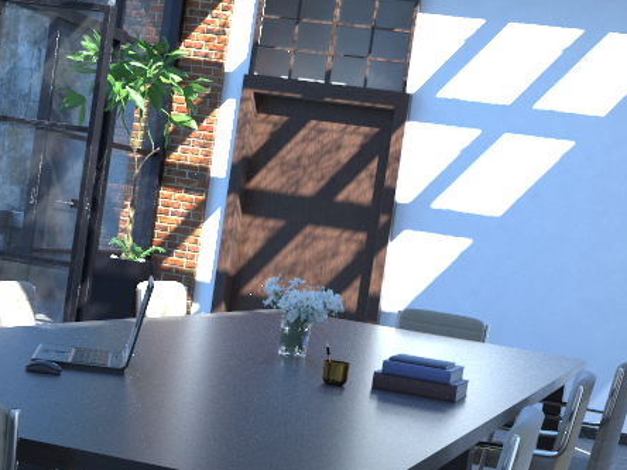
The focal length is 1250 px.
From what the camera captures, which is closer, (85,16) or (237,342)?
(237,342)

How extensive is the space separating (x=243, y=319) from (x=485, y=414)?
2.42 metres

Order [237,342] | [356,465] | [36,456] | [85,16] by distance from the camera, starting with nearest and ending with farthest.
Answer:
[36,456] < [356,465] < [237,342] < [85,16]

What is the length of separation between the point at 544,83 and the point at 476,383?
5149 millimetres

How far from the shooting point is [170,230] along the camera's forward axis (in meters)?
10.4

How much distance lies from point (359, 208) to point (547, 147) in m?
1.58

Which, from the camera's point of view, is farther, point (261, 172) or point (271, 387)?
point (261, 172)

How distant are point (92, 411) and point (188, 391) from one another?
1.83 feet

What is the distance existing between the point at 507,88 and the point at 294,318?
5.24 meters

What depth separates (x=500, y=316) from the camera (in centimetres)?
960

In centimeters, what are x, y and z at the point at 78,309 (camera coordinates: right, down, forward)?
(-176, 57, 954)

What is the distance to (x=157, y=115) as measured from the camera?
10.4 meters

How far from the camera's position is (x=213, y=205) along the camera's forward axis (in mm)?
10380

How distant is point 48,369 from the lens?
3.59 m

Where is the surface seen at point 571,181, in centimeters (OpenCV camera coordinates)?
(197, -41, 946)

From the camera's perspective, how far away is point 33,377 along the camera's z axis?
3490mm

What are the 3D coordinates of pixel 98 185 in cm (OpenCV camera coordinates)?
(-160, -37, 954)

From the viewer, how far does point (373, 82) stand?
9932mm

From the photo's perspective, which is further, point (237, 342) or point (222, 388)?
point (237, 342)

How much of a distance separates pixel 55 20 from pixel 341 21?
2.81 meters

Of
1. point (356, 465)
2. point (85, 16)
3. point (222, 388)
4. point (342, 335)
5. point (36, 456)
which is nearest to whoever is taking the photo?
point (36, 456)

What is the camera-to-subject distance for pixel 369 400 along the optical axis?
3943 millimetres

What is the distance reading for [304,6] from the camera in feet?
33.3
